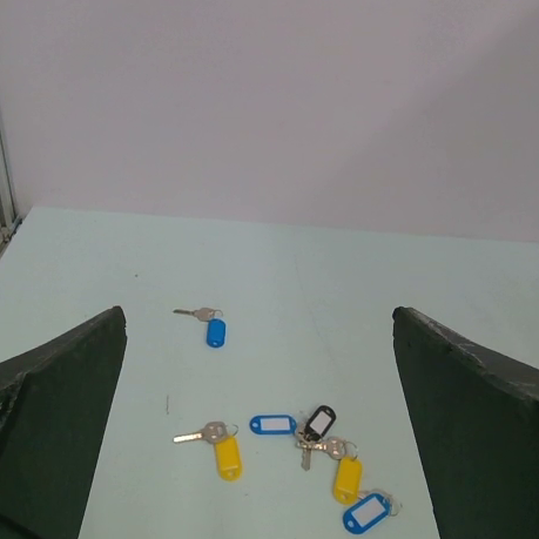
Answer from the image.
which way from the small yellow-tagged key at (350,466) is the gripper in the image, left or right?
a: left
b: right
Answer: a
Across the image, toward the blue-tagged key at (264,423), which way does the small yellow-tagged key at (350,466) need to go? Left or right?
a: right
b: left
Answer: b
